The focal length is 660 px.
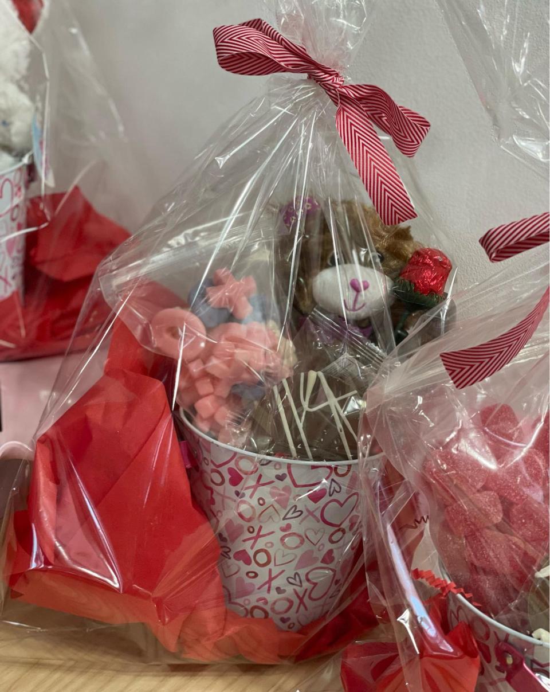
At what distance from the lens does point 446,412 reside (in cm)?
52

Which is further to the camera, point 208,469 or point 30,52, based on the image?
point 30,52

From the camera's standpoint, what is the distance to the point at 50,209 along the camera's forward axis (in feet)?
2.94

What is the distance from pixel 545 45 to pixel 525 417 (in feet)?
1.01

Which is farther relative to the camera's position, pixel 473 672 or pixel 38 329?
pixel 38 329

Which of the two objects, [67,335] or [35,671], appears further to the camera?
[67,335]

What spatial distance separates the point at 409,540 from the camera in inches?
20.3

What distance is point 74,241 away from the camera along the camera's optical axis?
89cm

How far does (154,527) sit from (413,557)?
0.21 m

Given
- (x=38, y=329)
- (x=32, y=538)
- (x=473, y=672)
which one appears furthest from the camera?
(x=38, y=329)

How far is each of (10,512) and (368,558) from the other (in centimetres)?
31

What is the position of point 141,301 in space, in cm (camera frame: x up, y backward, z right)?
(4, -61, -12)

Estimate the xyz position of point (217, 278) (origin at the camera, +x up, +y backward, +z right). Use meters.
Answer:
(0.06, -0.59, -0.05)

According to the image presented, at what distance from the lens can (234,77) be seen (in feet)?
2.71

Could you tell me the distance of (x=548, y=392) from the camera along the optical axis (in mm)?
512

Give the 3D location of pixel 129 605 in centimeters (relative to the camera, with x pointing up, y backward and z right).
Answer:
(-22, -55, -12)

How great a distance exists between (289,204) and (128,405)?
23cm

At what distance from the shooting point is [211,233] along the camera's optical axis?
678 mm

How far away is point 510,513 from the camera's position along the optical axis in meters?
0.47

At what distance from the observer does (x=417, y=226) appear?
1.99 ft

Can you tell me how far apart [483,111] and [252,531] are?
440 millimetres

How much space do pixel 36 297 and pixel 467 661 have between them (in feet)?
2.19

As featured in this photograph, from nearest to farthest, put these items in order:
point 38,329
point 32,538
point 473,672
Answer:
1. point 473,672
2. point 32,538
3. point 38,329
